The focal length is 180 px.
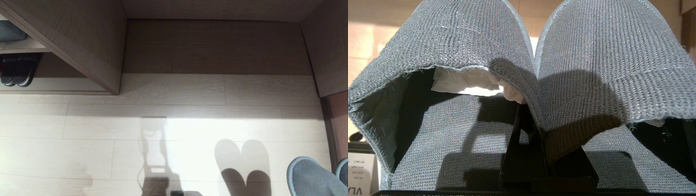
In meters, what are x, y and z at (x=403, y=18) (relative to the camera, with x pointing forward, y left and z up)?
(0.574, 0.392, 0.261)

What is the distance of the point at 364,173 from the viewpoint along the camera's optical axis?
1.048 feet

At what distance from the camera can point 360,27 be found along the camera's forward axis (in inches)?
22.71

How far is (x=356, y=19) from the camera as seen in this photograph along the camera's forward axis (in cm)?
57.7

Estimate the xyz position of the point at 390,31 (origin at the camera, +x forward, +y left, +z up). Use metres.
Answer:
(0.576, 0.440, 0.220)

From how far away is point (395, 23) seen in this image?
0.576 metres

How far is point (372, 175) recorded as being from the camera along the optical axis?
1.048 feet

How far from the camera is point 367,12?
1.892ft

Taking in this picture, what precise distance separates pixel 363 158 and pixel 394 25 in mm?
455

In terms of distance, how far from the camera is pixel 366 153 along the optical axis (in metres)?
0.318

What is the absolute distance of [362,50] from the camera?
57.5 centimetres

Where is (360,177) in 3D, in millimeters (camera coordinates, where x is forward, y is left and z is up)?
(320, 298, -148)

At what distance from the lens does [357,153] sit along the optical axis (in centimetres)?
31.7
